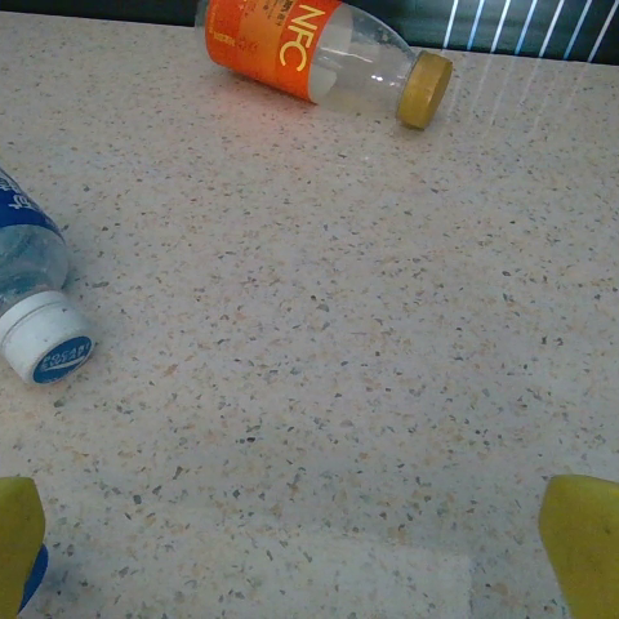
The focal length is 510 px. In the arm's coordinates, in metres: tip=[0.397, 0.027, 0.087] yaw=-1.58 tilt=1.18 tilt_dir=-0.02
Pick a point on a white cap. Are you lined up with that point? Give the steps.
White cap: at (43, 338)
Going straight down, the gripper lands at: (279, 597)
Offset right in the picture ≈ -0.084 m
Offset up in the picture ≈ 0.073 m
Picture right, in the arm's axes = (cos(yaw), sin(yaw)) = (cos(-1.58), sin(-1.58)) = (-0.009, -1.000)
Picture up, in the arm's axes = (-sin(yaw), cos(yaw)) = (1.000, -0.009)
Move = offset right × picture right + offset up × picture up = -0.084 × (-0.009, -1.000) + 0.073 × (1.000, -0.009) = (0.074, 0.083) m
Target = tip + move = (0.397, 0.027) + (0.074, 0.083) = (0.471, 0.110) m
Length of the move = √(0.074² + 0.083²) = 0.111 m
Lined up (within 0.02 m)? 0.111 ≥ 0.02, so no
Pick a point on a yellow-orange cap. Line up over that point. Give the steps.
Yellow-orange cap: at (424, 90)
Going straight down, the gripper lands at: (279, 597)
Offset right in the picture ≈ 0.081 m
Offset up in the picture ≈ 0.249 m
Picture right, in the arm's axes = (cos(yaw), sin(yaw)) = (cos(-1.58), sin(-1.58)) = (-0.009, -1.000)
Picture up, in the arm's axes = (-sin(yaw), cos(yaw)) = (1.000, -0.009)
Move = offset right × picture right + offset up × picture up = 0.081 × (-0.009, -1.000) + 0.249 × (1.000, -0.009) = (0.248, -0.083) m
Target = tip + move = (0.397, 0.027) + (0.248, -0.083) = (0.645, -0.056) m
Length of the move = √(0.248² + (-0.083)²) = 0.262 m
Lined up before moving (within 0.02 m)? 0.262 ≥ 0.02, so no
